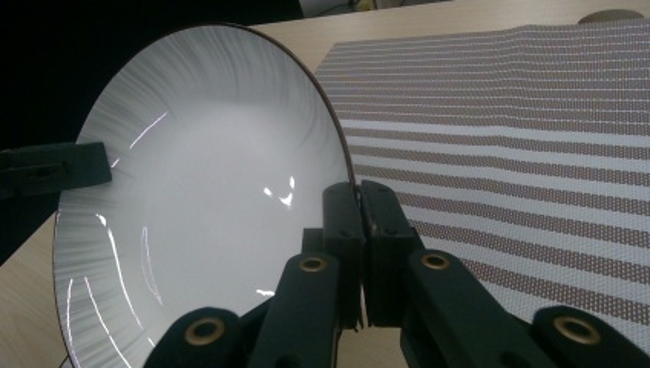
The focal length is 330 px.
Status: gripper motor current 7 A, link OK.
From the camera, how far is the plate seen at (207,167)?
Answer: 18.4 cm
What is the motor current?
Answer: The gripper motor current is 7 A.
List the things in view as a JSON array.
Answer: ["plate", "striped placemat", "table", "black gripper"]
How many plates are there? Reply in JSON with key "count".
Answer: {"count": 1}
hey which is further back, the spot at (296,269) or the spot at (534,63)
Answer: The spot at (534,63)
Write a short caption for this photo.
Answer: A dark gripper holds a shiny white plate by its rim beside a striped mat.
